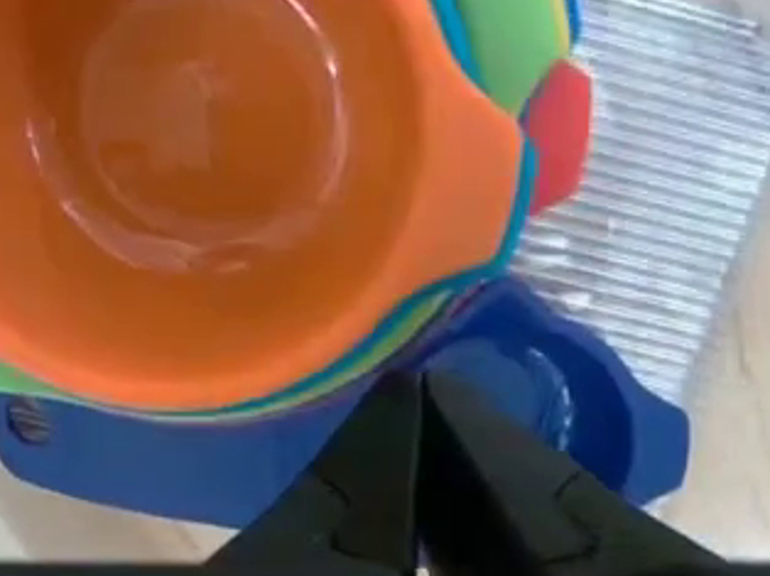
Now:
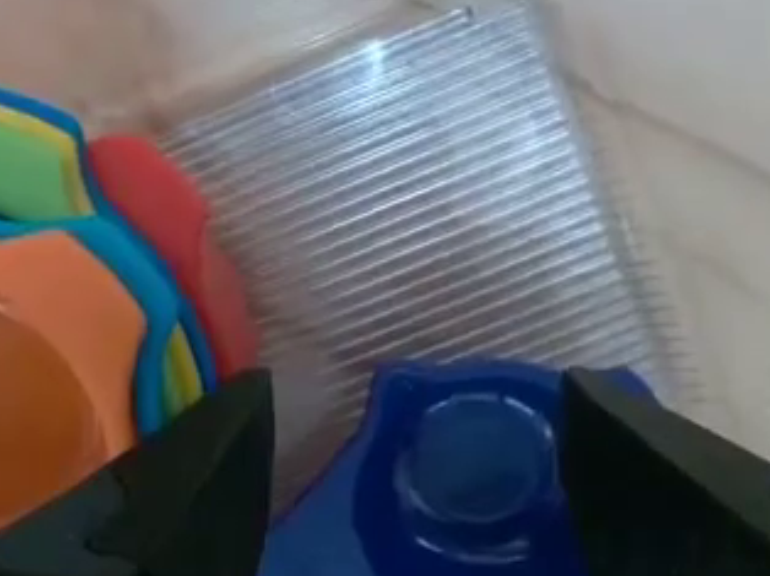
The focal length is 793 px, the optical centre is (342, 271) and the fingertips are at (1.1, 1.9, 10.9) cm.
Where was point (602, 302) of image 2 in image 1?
[666, 339]
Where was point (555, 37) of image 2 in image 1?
out of view
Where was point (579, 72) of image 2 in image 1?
out of view
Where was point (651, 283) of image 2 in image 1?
[710, 349]
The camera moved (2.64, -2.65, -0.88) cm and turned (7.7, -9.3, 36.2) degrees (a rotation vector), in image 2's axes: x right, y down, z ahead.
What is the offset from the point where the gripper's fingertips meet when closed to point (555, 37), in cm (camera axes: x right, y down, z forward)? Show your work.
In image 1: out of view, so can't triangulate
Depth by eye: about 15.3 cm
Right of the camera = (x - centre x) * depth / focal length = (555 - 342) * 15.3 / 793 = 4.1 cm
Down from the camera = (y - centre y) * depth / focal length = (37 - 271) * 15.3 / 793 = -4.5 cm
Offset = (right, down, depth) - fingertips = (4.1, -4.5, 15.3) - (1.1, 1.9, 10.9) = (3.0, -6.4, 4.4) cm
Between the fingers? no
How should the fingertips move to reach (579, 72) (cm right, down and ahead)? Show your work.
In image 1: out of view, so can't triangulate
Depth by eye: about 15.4 cm
Right of the camera = (x - centre x) * depth / focal length = (579 - 342) * 15.4 / 793 = 4.6 cm
Down from the camera = (y - centre y) * depth / focal length = (72 - 271) * 15.4 / 793 = -3.9 cm
Offset = (right, down, depth) - fingertips = (4.6, -3.9, 15.4) - (1.1, 1.9, 10.9) = (3.5, -5.8, 4.5) cm
Between the fingers? no
